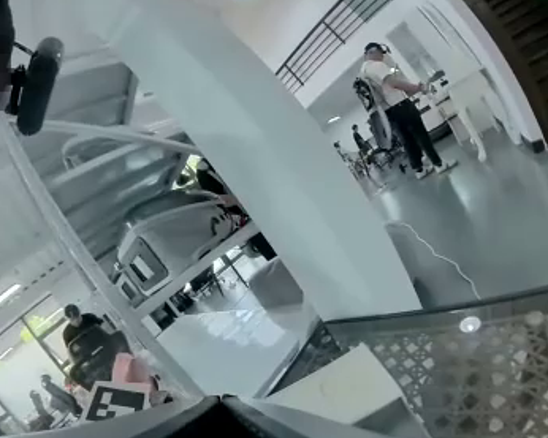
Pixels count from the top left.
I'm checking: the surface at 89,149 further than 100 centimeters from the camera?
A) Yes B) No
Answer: B
